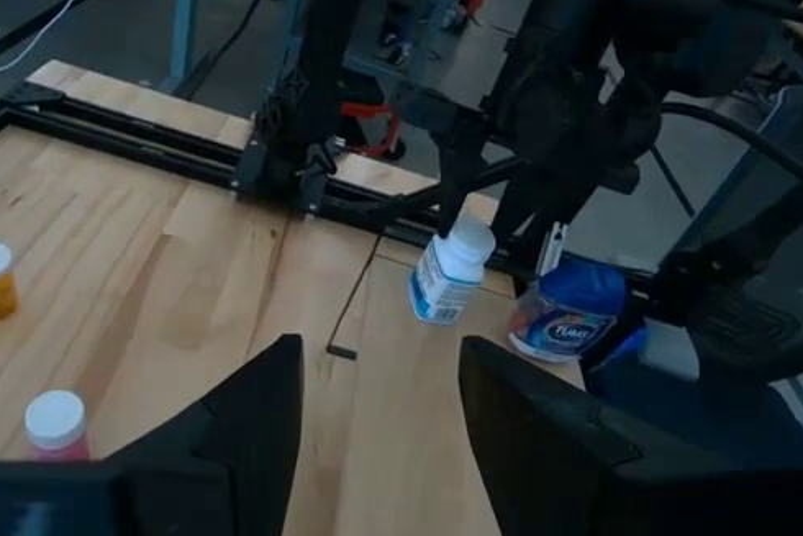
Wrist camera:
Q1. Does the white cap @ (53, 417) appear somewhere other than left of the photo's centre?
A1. No

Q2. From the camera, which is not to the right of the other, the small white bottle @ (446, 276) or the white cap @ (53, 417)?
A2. The white cap

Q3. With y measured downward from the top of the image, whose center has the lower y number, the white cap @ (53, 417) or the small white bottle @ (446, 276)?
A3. The small white bottle

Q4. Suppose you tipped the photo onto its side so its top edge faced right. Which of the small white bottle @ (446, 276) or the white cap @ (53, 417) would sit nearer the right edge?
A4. The small white bottle

